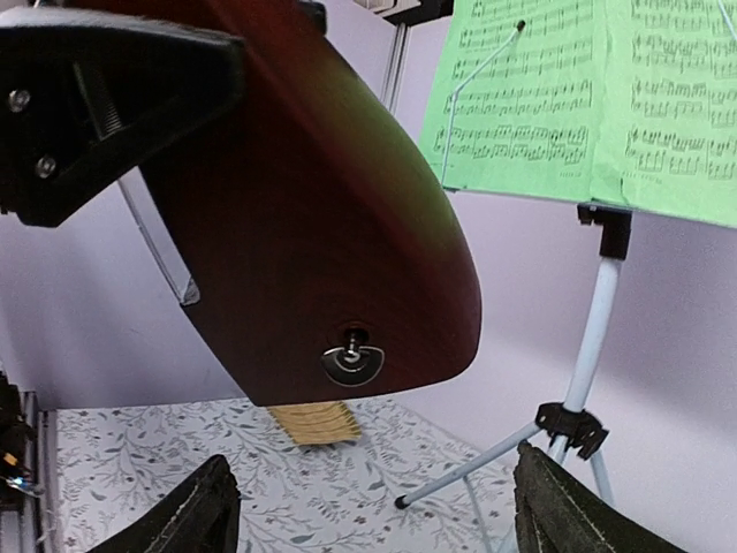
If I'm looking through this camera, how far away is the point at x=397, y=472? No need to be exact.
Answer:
Maybe 0.60 metres.
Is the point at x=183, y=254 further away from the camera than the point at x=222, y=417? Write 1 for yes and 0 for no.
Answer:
0
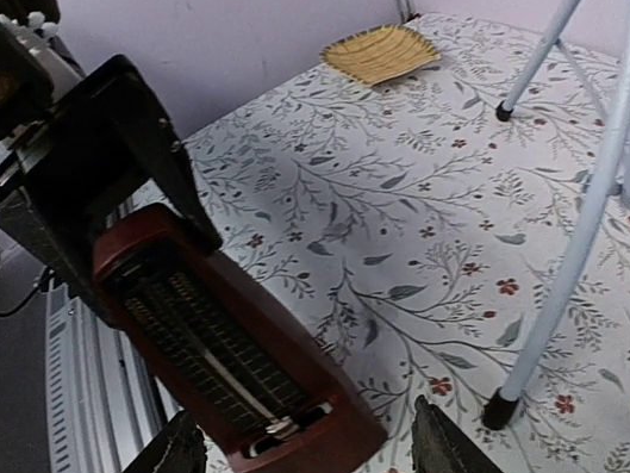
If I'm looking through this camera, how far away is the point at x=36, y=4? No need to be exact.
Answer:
Maybe 0.16 metres.
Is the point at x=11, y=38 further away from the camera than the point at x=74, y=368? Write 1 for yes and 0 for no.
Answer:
0
